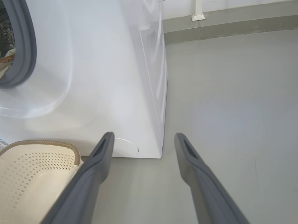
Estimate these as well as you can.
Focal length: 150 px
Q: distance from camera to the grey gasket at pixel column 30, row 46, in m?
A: 0.218m
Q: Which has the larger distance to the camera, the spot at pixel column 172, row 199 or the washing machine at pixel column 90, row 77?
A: The spot at pixel column 172, row 199
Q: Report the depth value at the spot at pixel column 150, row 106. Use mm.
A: 282mm
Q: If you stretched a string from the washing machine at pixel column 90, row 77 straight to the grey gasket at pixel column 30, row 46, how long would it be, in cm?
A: 10.5cm
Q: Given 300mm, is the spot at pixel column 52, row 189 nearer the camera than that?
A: No
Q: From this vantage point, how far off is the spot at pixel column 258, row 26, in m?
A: 0.785m
